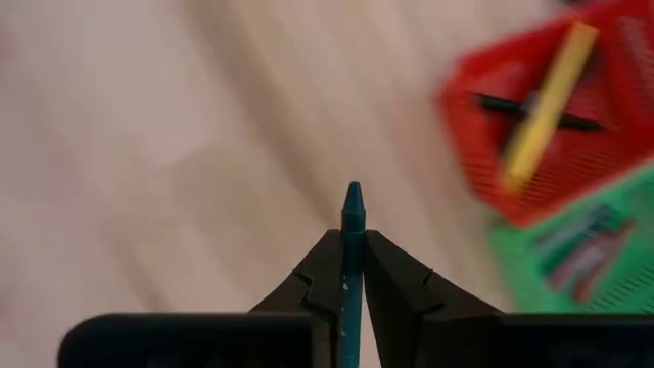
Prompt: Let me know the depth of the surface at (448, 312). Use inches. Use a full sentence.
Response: The distance from the camera to the surface at (448, 312) is 2.3 in.

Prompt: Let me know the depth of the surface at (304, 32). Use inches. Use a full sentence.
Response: The distance from the camera to the surface at (304, 32) is 9.5 in.

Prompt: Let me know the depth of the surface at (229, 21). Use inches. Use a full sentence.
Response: The distance from the camera to the surface at (229, 21) is 9.1 in.

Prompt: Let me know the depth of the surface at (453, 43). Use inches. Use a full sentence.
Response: The distance from the camera to the surface at (453, 43) is 10.2 in.

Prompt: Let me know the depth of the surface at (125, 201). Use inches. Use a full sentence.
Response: The distance from the camera to the surface at (125, 201) is 8.8 in.

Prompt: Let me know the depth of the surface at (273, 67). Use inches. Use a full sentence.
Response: The distance from the camera to the surface at (273, 67) is 9.4 in.

